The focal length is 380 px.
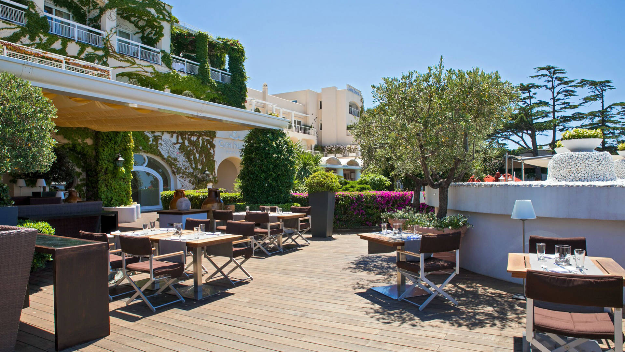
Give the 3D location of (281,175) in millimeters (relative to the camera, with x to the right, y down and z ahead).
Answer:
(-952, -15, 11500)

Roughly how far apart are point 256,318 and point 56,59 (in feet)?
37.5

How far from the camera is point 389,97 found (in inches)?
251

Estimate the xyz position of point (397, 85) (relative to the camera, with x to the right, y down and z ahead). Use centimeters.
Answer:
(144, -152, 636)

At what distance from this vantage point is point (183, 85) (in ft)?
64.7

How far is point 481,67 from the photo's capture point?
5773 mm

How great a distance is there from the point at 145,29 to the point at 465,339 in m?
21.2

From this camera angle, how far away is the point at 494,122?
19.4 ft

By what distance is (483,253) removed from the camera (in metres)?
5.77

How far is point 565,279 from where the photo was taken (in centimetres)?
248

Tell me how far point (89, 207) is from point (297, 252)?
4.59m

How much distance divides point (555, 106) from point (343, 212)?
26135mm

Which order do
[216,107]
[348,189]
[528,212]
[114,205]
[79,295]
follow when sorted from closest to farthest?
1. [79,295]
2. [528,212]
3. [216,107]
4. [114,205]
5. [348,189]

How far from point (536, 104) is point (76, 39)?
30.4m

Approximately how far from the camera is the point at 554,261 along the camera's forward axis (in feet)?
11.4

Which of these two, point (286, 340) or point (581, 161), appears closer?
point (286, 340)

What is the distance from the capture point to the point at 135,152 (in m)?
17.7

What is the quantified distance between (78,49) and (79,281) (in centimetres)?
1616

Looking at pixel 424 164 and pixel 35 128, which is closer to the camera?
pixel 35 128

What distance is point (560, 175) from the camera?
17.6 ft

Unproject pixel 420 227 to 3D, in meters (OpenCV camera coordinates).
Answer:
(1.73, 0.83, 6.04)

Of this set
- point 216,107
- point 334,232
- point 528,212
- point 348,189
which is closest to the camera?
point 528,212

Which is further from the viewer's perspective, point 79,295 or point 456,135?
point 456,135
